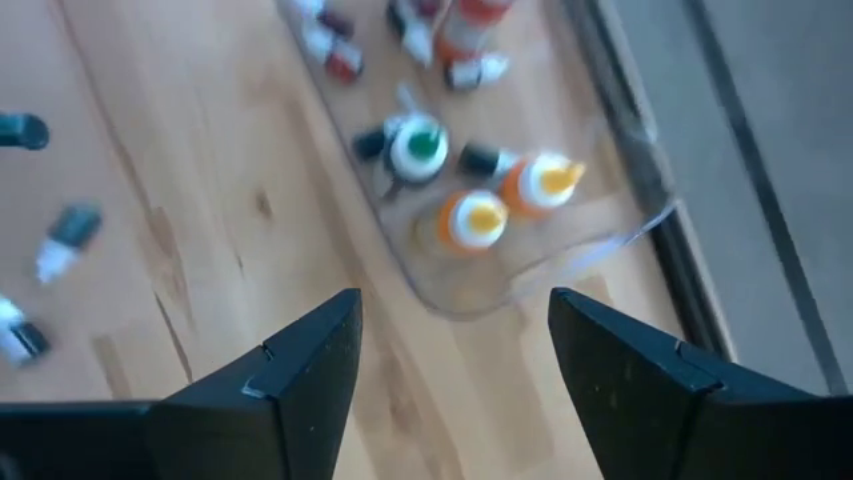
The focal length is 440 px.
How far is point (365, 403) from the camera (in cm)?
30.5
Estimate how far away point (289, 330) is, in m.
0.081
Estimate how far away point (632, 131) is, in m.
0.355
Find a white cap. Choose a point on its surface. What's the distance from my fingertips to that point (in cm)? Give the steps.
Where the fingertips would meet: at (467, 314), depth ≈ 10.9 cm
White cap: at (477, 215), depth ≈ 21.9 cm
Ahead = object depth - fingertip depth = 21.9 - 10.9 = 11.0 cm
Right of the fingertips ≈ 1.6 cm
Down from the fingertips ≈ -3.1 cm
Total distance = √(ahead² + right² + down²) = √(11.0² + 1.6² + (-3.1)²) = 11.5 cm
